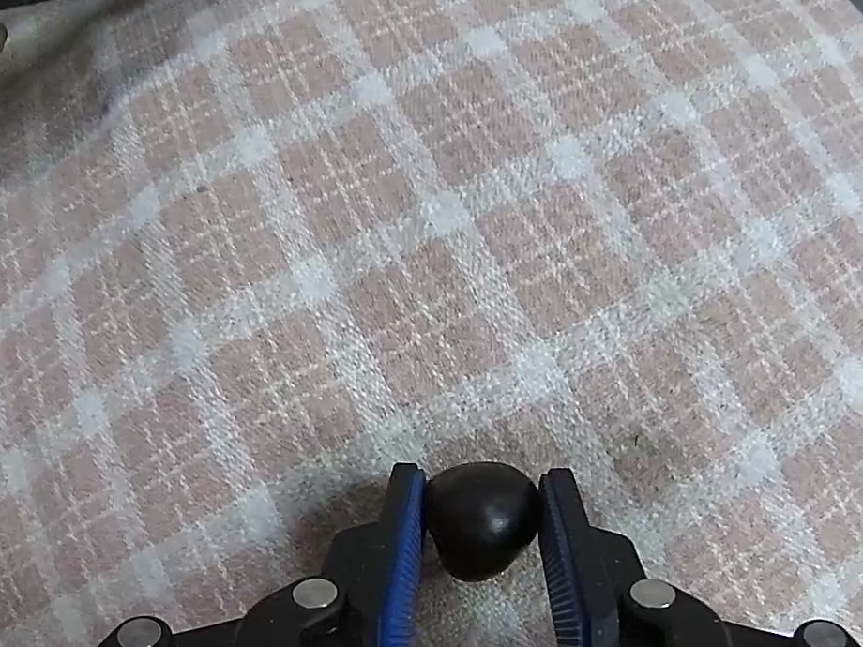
In the displayed image, does the cloth at (x=525, y=158) lie down or up relative to the near-black fruit at (x=483, y=505)?
up
The near-black fruit at (x=483, y=505) wider than 5 cm?
no
